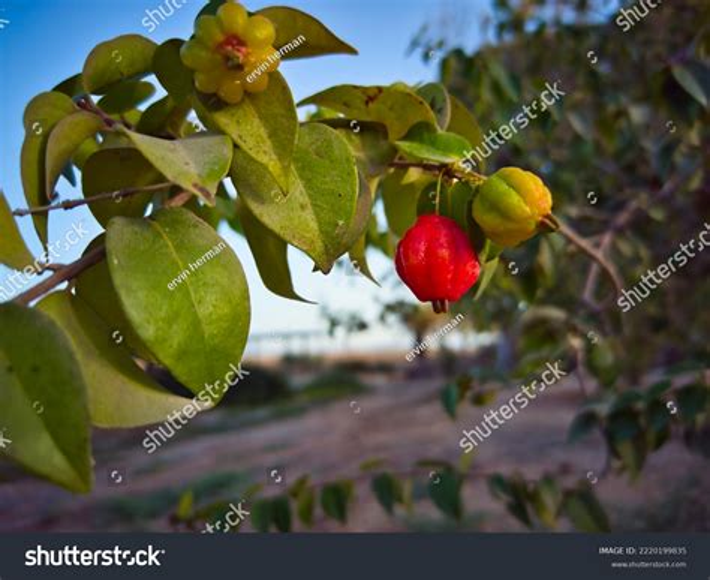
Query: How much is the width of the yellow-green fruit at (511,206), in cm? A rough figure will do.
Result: 2
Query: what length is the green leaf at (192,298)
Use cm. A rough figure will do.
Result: 4
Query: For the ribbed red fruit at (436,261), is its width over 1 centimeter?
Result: Yes.
